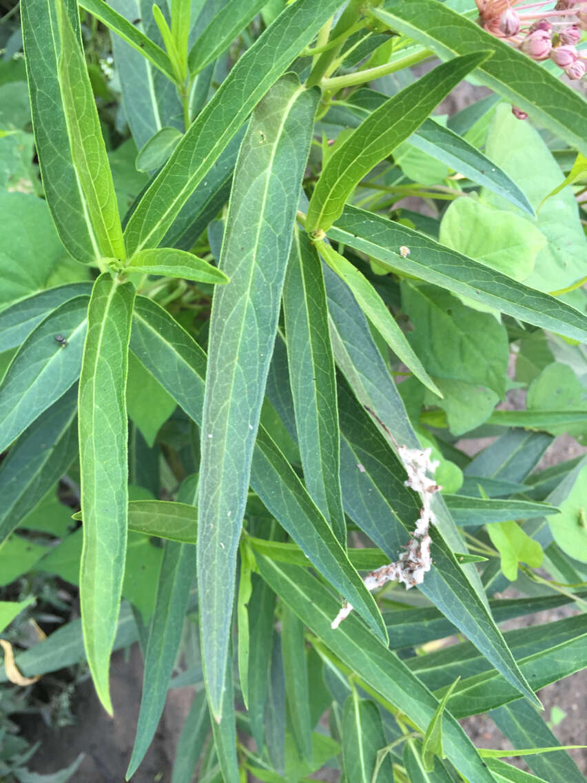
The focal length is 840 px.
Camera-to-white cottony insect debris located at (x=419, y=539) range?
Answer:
roughly 17 cm
